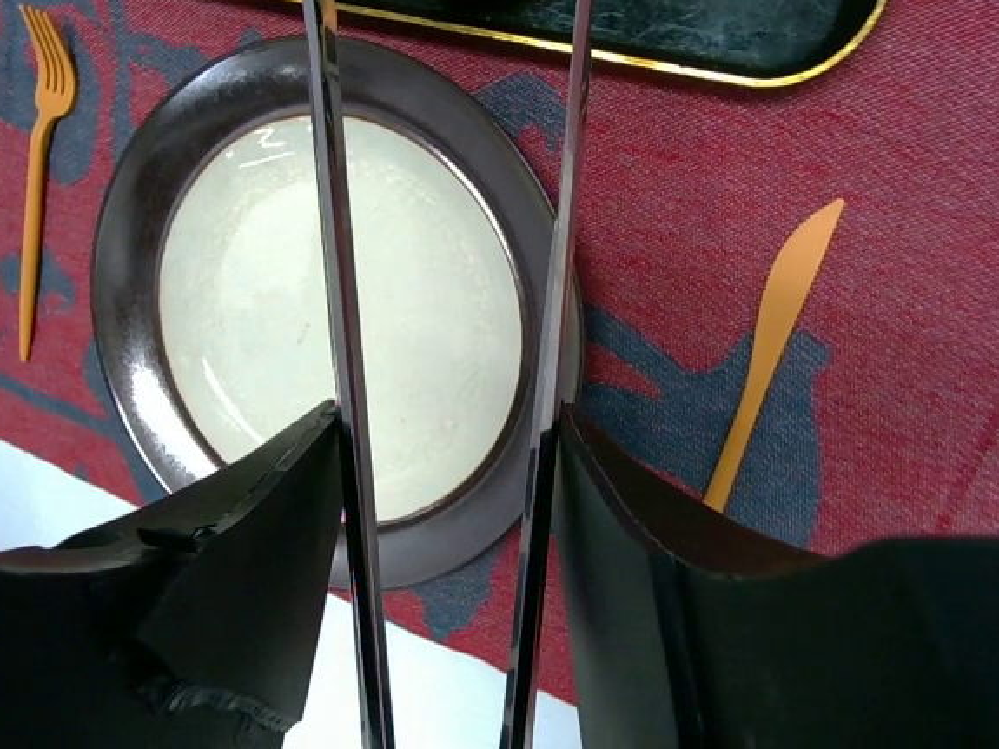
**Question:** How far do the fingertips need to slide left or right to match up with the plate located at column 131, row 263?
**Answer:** 0.149m left

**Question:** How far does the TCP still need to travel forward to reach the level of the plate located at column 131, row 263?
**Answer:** 0.135m

